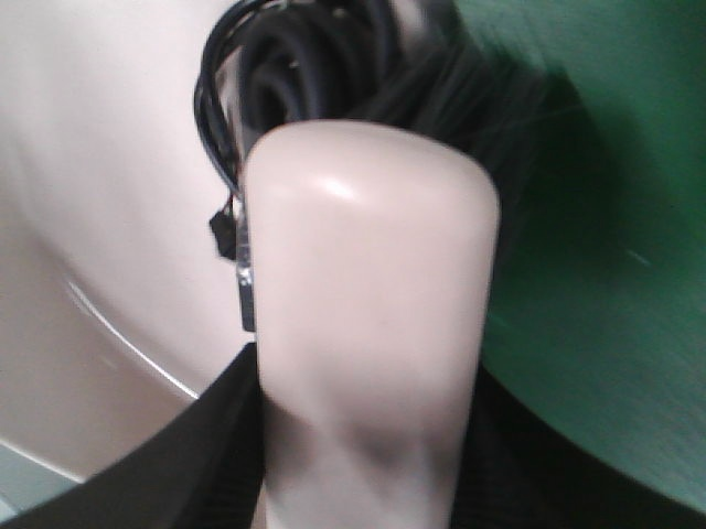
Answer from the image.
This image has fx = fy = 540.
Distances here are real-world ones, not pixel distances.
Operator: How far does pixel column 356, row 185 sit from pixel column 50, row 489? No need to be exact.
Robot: About 220 millimetres
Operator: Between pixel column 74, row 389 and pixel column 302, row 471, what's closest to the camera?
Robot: Pixel column 302, row 471
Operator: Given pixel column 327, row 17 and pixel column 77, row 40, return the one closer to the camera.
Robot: Pixel column 327, row 17
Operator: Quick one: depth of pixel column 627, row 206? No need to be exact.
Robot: About 117 millimetres
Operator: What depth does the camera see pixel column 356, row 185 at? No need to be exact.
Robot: About 80 millimetres
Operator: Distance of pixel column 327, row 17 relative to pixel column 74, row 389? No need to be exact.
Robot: About 184 millimetres
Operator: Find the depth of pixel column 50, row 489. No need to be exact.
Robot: About 225 millimetres
